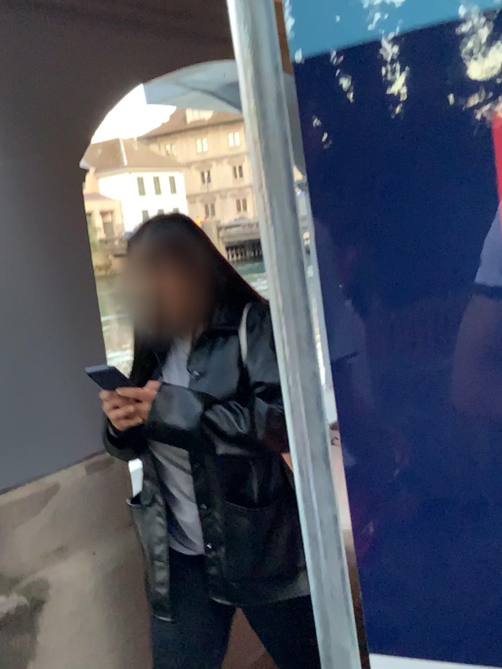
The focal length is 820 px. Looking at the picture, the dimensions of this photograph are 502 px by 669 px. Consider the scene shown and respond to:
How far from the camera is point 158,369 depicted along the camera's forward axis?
5.69ft

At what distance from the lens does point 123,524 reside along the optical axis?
2.20m

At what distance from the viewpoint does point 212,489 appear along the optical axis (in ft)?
5.70

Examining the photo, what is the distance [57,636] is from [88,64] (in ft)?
4.75

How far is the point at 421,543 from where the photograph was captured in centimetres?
53

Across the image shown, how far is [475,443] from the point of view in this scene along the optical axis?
0.51 meters

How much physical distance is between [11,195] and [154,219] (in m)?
0.42

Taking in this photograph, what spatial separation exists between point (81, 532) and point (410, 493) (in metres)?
1.67

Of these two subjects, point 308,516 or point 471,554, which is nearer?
point 471,554

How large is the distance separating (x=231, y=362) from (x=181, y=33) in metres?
1.19

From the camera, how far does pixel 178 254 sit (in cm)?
175

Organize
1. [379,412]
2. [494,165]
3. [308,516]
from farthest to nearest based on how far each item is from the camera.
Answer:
[308,516] > [379,412] > [494,165]

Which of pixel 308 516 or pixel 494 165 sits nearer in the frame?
pixel 494 165

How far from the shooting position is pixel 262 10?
0.50 meters

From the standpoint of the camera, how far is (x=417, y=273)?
51cm

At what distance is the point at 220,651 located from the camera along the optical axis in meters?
2.24

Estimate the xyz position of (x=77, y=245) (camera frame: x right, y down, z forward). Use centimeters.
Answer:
(-46, -23, 216)

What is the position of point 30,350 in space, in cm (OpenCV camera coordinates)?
(-54, 4, 200)

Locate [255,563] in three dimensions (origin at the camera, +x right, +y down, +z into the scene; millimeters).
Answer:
(9, 495, 1770)

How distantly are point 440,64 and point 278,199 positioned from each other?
0.42 ft

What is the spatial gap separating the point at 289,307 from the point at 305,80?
142mm

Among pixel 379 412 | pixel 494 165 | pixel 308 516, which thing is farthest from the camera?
pixel 308 516
